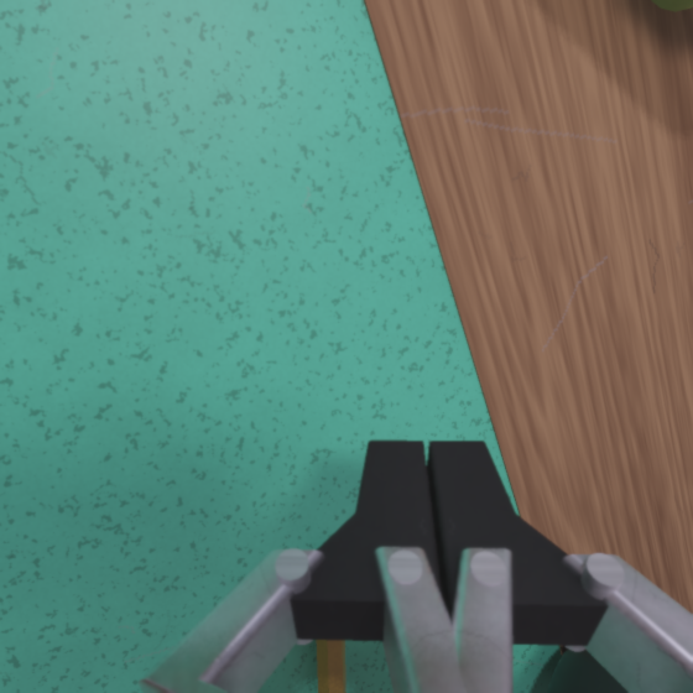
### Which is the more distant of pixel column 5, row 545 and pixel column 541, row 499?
Pixel column 541, row 499

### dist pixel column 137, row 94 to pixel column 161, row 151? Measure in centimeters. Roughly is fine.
1 centimeter

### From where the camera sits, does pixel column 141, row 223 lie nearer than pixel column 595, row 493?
Yes

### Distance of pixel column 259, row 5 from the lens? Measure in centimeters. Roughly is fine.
10 centimeters

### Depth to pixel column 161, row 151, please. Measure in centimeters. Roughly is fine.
9 centimeters

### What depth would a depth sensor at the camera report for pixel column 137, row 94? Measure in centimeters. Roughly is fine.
9 centimeters

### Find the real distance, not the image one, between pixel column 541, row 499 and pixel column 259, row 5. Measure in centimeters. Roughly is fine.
14 centimeters

